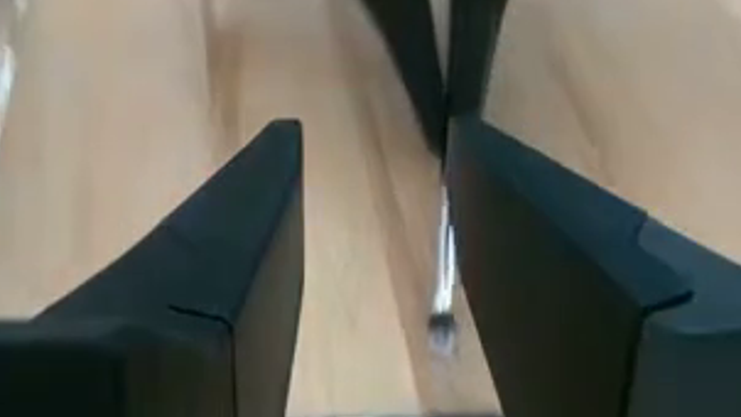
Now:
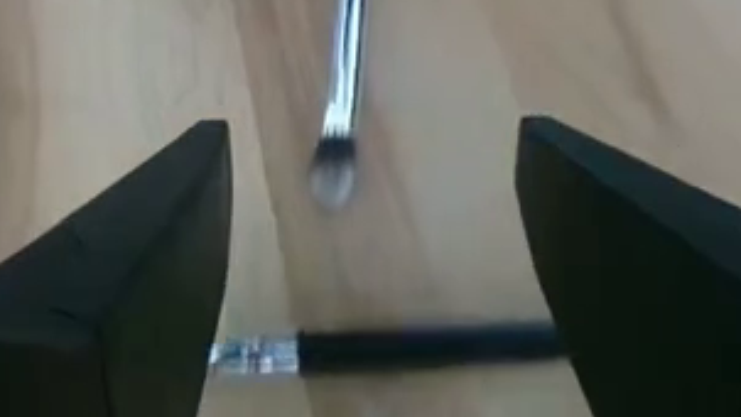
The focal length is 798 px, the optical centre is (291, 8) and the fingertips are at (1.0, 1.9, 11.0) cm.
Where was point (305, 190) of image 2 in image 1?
[426, 344]
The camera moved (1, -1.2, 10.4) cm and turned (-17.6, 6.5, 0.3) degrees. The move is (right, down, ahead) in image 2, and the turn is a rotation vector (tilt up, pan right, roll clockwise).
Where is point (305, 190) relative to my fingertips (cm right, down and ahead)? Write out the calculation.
Match in image 1: (426, 344)
Lens distortion: small
Without the rotation = (426, 344) rotated by (17.6, -6.5, -0.3) degrees = (328, 78)
Parallax in y = 78 - 190 = -112 px
Pixels from centre = 78 - 8 = 70 px
Depth = (focal length * move down - pixels from centre * move ahead) / parallax = (798 * (-1.2) - 70 * 10.4) / (-112) = (-957.6 - 728) / (-112) = -1685.6 / (-112) = 15.0 cm
Right of the camera = (x - centre x) * depth / focal length = (305 - 291) * 15.0 / 798 = 0.3 cm
Down from the camera = (y - centre y) * depth / focal length = (190 - 8) * 15.0 / 798 = 3.4 cm
Offset = (right, down, depth) - fingertips = (0.3, 3.4, 15.0) - (1.0, 1.9, 11.0) = (-0.7, 1.5, 4.0) cm
Between the fingers? no
